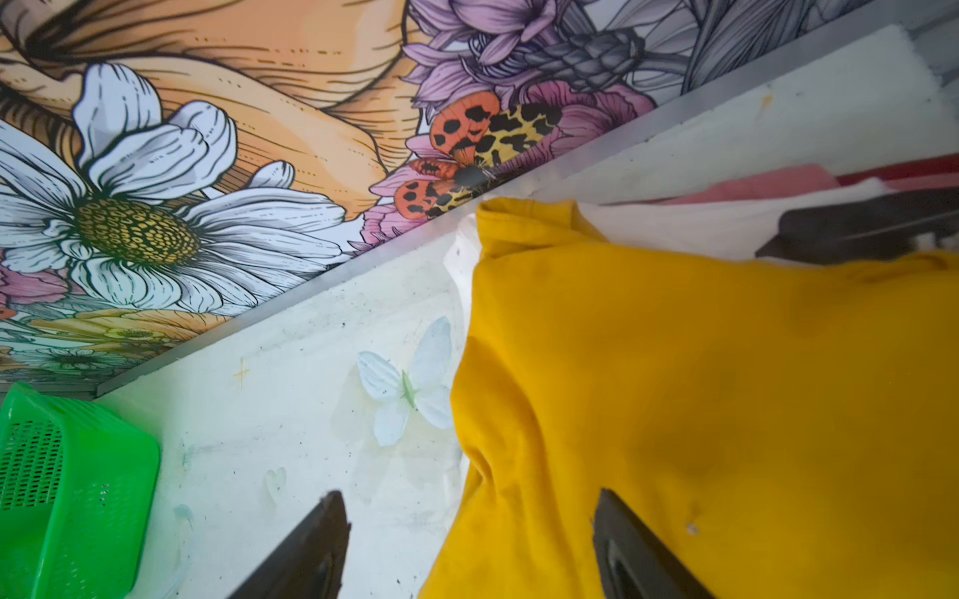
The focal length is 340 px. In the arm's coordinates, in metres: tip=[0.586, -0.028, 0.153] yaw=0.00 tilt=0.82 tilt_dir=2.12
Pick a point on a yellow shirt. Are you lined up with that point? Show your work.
Yellow shirt: pixel (747, 394)
Spot straight below the gripper: (531, 467)
Gap right in the picture ≈ 0.075 m
Gap up in the picture ≈ 0.028 m
Picture right, in the arm's axes = (cos(yaw), sin(yaw)) = (cos(0.00), sin(0.00)) = (1.000, 0.000)
Picture up, in the arm's axes = (-sin(yaw), cos(yaw)) = (0.000, 1.000)
Move = gap right * picture right + gap up * picture up = 0.075 * (1.000, 0.000) + 0.028 * (0.000, 1.000) = (0.075, 0.028) m
Goal = tip + move = (0.586, -0.028) + (0.075, 0.028) = (0.661, 0.000) m
Length of the move = sqrt(0.075^2 + 0.028^2) = 0.080 m
Lined up (within 0.02 m)? 0.080 >= 0.02, so no
